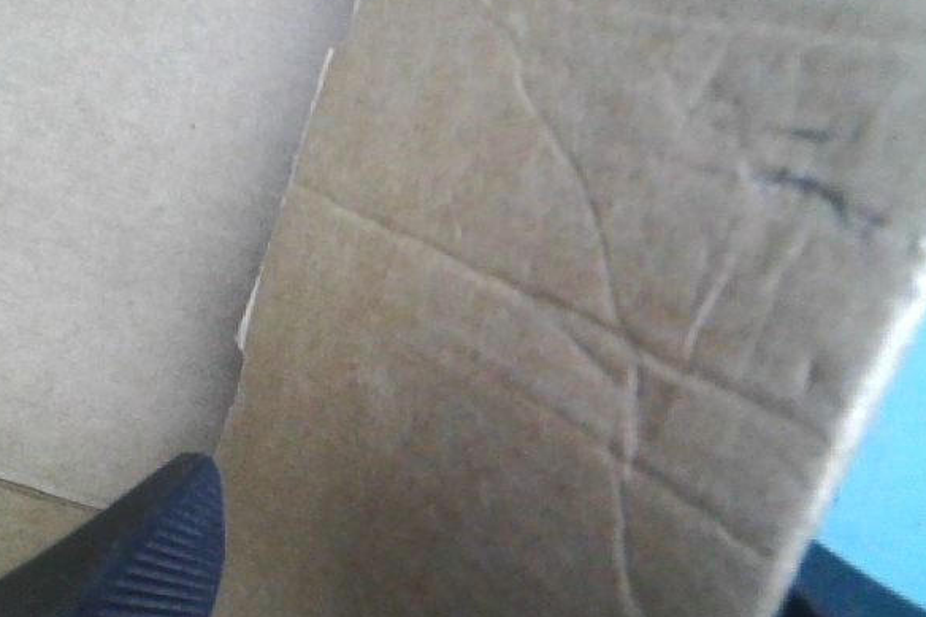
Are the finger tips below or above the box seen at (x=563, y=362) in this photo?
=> Below
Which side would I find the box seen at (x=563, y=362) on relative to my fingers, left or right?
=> Right
